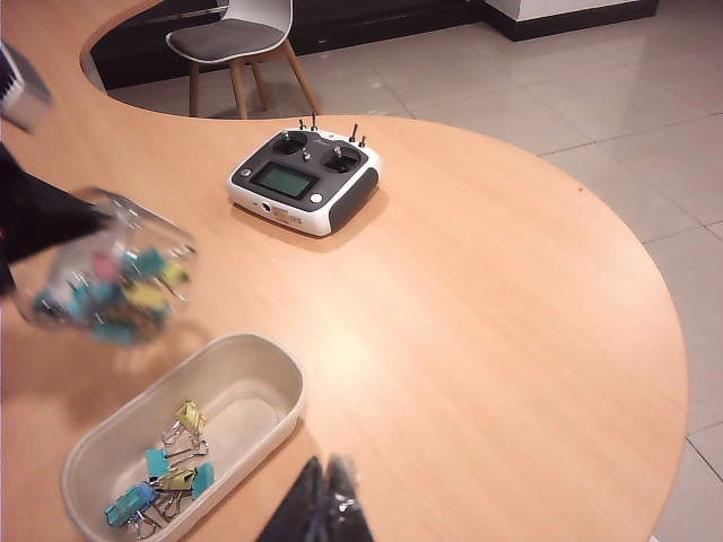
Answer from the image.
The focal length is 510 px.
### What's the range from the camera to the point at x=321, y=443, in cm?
It's about 43.2 centimetres away.

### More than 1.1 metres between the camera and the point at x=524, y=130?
yes

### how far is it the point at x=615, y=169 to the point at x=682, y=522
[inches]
That's roughly 54.8 inches.

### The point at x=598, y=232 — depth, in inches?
Depth: 23.9 inches.

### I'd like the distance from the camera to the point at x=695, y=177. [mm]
That's 2000 millimetres.

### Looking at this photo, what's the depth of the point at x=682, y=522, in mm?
1097 millimetres or so.

